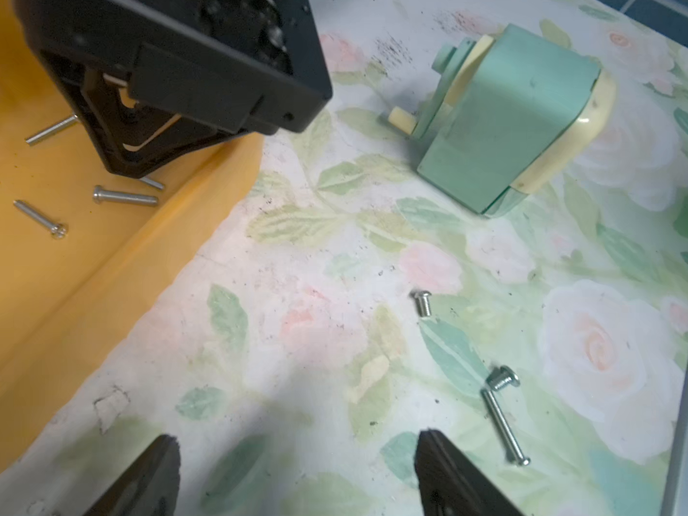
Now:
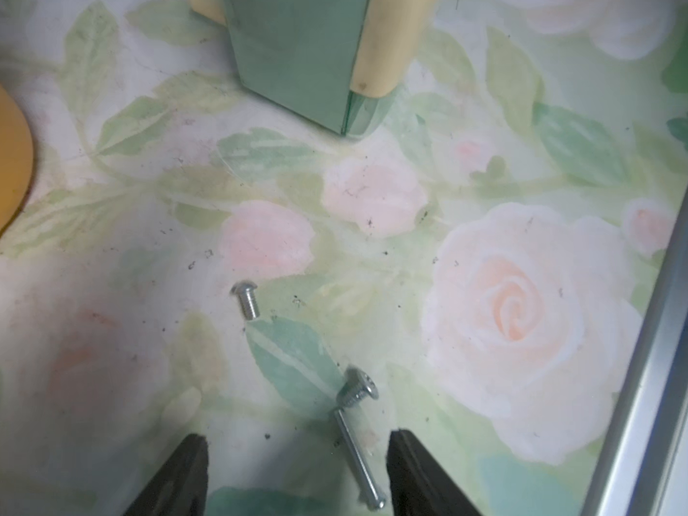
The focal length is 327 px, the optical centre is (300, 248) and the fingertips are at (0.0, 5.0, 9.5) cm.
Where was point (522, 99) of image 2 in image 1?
[588, 218]
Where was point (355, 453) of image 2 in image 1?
[503, 424]
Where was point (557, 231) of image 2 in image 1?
[620, 304]
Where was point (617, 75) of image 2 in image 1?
[646, 218]
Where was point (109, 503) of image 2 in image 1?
[323, 426]
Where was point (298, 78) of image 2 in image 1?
[471, 172]
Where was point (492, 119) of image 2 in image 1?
[571, 226]
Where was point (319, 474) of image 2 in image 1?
[475, 436]
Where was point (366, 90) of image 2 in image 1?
[521, 188]
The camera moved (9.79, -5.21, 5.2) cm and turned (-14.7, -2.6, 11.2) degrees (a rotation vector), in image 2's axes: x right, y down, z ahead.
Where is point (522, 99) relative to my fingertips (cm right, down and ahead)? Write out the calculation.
Match in image 1: (588, 218)
Lens distortion: small
With the camera's turn undone = (588, 218) rotated by (14.7, 2.6, -11.2) degrees = (620, 60)
Parallax in x = 620 − 522 = 98 px
Pixels from centre = 620 − 300 = 320 px
Depth = (focal length × move right − pixels from centre × move ahead) ÷ parallax = (327 × 9.79 − 320 × 5.2) ÷ 98 = (3201.33 − 1664) ÷ 98 = 1537.33 ÷ 98 = 15.7 cm
Right of the camera ≈ 10.7 cm
Down from the camera ≈ -6.8 cm
Offset = (right, down, depth) − fingertips = (10.7, -6.8, 15.7) − (0.0, 5.0, 9.5) = (10.7, -11.8, 6.2) cm
Between the fingers? no
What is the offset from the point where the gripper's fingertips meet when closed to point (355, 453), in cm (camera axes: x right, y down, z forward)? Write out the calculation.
Match in image 1: (503, 424)
Lens distortion: small
With the camera's turn undone = (503, 424) rotated by (14.7, 2.6, -11.2) degrees = (527, 291)
Parallax in x = 527 − 355 = 172 px
Pixels from centre = 527 − 300 = 227 px
Depth = (focal length × move right − pixels from centre × move ahead) ÷ parallax = (327 × 9.79 − 227 × 5.2) ÷ 172 = (3201.33 − 1180.4) ÷ 172 = 2020.93 ÷ 172 = 11.7 cm
Right of the camera ≈ 2.0 cm
Down from the camera ≈ 6.9 cm
Offset = (right, down, depth) − fingertips = (2.0, 6.9, 11.7) − (0.0, 5.0, 9.5) = (2.0, 1.9, 2.2) cm
Between the fingers? no
